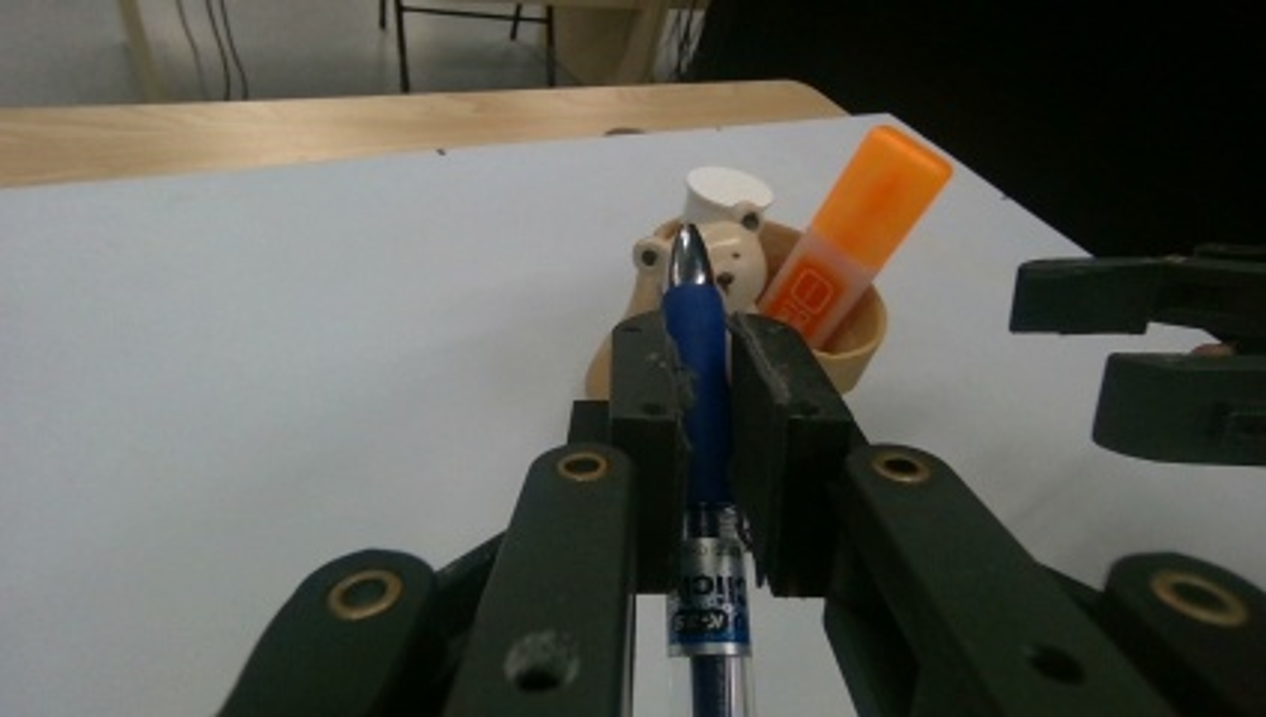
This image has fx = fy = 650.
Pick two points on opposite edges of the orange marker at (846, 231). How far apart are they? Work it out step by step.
Real span: about 2.6 cm
Opposite edges: (819, 213), (888, 259)
Span in pixels = sqrt((888 - 819)^2 + (259 - 213)^2) = 83 px
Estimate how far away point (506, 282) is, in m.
0.289
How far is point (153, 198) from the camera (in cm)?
27.3
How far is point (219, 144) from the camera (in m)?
0.341
